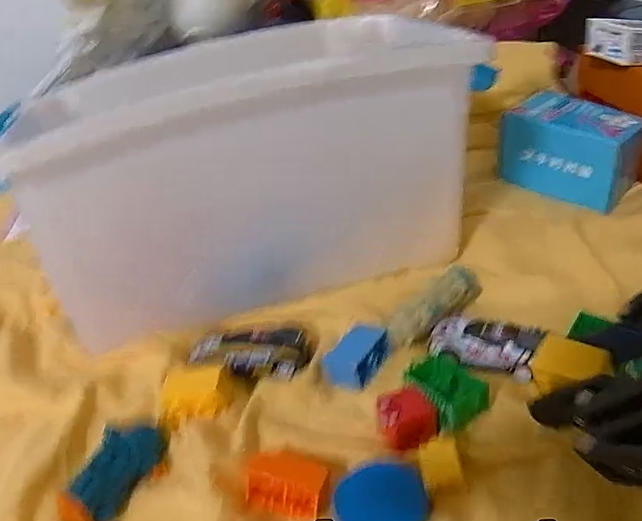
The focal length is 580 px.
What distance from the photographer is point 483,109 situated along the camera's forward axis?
1.631ft

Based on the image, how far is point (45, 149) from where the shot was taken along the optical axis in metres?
0.243

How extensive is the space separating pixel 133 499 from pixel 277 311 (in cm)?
13.4

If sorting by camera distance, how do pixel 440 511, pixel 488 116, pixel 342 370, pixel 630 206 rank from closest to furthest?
pixel 440 511
pixel 342 370
pixel 630 206
pixel 488 116

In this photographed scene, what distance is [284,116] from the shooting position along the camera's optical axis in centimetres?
27.7

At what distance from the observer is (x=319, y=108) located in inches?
11.00

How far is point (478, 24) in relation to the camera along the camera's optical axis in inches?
21.81

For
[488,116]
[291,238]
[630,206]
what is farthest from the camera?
[488,116]

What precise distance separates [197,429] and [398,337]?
0.109 m

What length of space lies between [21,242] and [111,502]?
0.956ft

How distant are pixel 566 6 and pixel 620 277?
358 millimetres

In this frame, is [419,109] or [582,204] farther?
[582,204]

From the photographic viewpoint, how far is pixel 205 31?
648mm

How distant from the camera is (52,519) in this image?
8.74 inches

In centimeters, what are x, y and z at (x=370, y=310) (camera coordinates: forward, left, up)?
(31.8, -2.7, -2.8)

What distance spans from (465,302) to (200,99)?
0.583 ft

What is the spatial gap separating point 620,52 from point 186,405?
1.485ft

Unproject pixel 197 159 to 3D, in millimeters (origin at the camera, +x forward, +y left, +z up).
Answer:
(276, 61, 51)

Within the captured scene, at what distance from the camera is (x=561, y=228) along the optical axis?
367 mm

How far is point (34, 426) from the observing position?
272mm

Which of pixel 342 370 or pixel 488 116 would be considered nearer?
pixel 342 370

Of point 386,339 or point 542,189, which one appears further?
point 542,189

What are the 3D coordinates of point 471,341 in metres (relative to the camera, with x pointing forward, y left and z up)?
(0.277, -0.075, -0.039)
